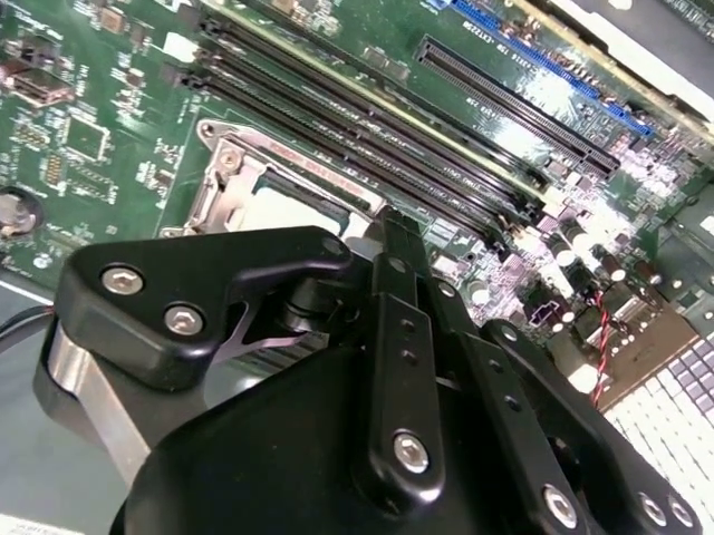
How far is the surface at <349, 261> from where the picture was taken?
114mm
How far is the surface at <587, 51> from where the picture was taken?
95mm
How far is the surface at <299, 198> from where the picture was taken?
187mm
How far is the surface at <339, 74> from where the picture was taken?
163mm
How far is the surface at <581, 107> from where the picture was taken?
167mm
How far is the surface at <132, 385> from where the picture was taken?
70mm
